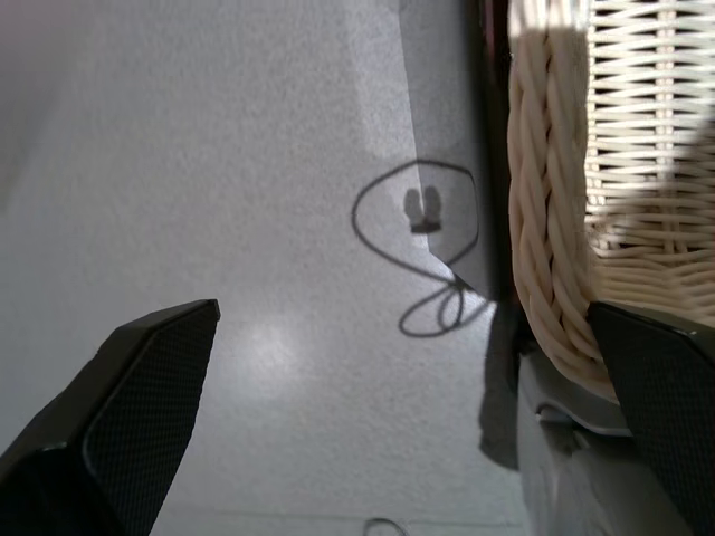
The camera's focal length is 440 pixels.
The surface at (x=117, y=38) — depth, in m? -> Its depth is about 0.586 meters.
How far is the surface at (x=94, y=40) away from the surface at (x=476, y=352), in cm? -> It comes to 65.6 centimeters.
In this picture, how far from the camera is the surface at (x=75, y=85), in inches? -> The depth is 24.4 inches.
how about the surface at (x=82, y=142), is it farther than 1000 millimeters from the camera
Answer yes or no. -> No
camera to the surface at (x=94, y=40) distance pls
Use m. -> Somewhere near 0.597 meters.
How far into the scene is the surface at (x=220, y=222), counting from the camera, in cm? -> Approximately 58.7 centimeters.
